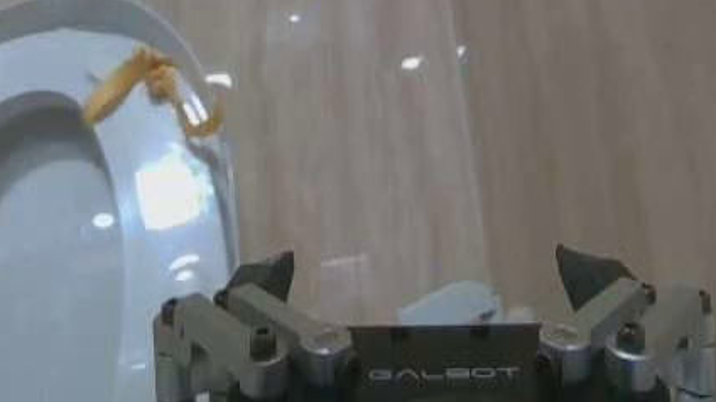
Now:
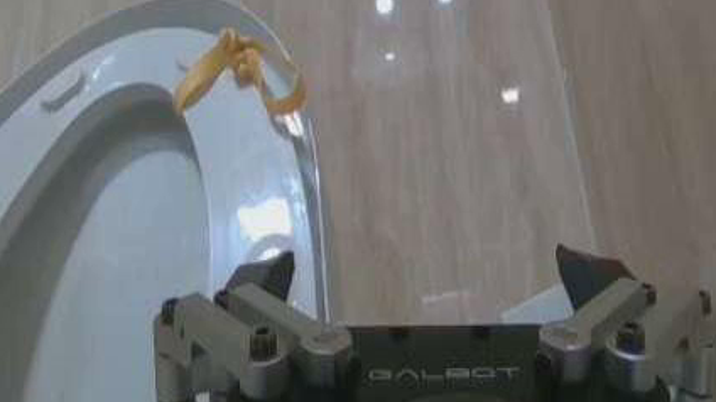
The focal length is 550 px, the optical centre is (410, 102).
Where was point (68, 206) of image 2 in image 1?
out of view
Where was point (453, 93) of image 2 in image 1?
[360, 95]
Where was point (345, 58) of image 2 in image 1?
[255, 53]
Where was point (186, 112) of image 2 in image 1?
[97, 126]
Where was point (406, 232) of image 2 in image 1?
[311, 228]
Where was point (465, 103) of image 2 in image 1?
[371, 105]
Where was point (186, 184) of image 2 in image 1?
[94, 193]
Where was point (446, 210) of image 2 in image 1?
[350, 208]
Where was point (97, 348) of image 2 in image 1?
out of view
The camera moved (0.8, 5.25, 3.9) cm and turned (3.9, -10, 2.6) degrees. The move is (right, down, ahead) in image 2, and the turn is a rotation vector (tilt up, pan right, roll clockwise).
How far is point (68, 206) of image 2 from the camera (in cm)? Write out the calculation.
Same point in image 1: out of view, so can't triangulate
Depth ≈ 49.7 cm
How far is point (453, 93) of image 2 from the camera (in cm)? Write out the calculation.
Same point in image 1: (360, 95)
Lens distortion: small
Without the rotation = (360, 95) rotated by (-3.9, 10, -2.6) degrees = (457, 133)
Disparity in y = 133 − 93 = 40 px
Pixels from centre = 133 − 102 = 31 px
Depth = (focal length × move down − pixels from centre × move ahead) / disparity = (550 × 5.25 − 31 × 3.9) / 40 = (2887.5 − 120.9) / 40 = 2766.6 / 40 = 69.2 cm
